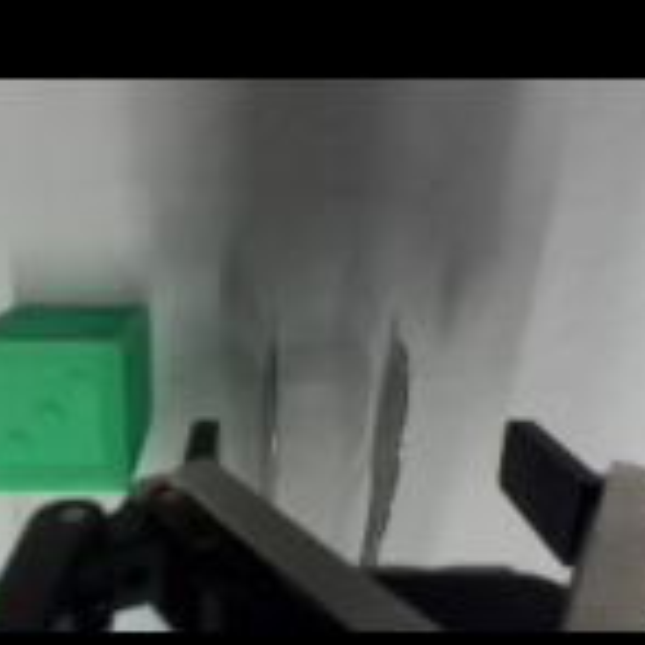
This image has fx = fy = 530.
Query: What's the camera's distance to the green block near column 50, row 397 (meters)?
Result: 0.163m
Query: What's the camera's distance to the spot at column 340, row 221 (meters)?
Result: 0.217m
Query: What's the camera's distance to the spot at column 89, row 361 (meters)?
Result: 0.163m
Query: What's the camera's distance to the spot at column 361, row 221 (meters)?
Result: 0.219m
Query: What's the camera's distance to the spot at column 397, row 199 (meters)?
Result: 0.220m
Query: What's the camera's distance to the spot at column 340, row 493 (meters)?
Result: 0.241m
